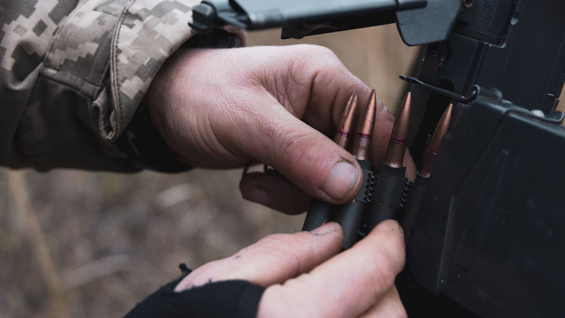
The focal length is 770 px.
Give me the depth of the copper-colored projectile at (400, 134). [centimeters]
30 centimeters
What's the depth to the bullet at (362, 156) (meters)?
0.30 meters
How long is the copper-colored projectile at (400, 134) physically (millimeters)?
30 millimeters
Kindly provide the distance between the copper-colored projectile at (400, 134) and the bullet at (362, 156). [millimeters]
18 millimeters
